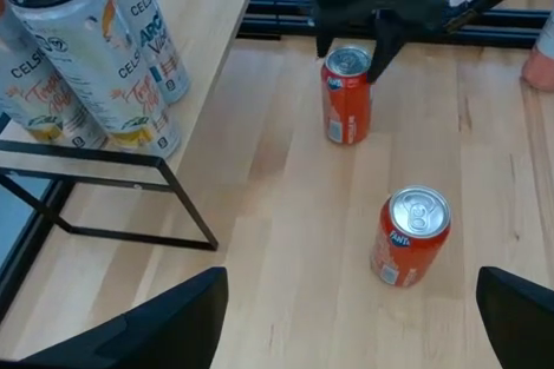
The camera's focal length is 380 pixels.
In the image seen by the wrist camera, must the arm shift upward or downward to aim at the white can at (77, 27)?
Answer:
Up.
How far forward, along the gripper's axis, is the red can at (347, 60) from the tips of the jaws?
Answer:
38.7 centimetres.
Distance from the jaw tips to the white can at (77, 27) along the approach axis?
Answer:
15.8 centimetres.
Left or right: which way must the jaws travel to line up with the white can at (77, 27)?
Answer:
Left.
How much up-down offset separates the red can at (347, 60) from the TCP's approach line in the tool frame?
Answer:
7.5 centimetres up.
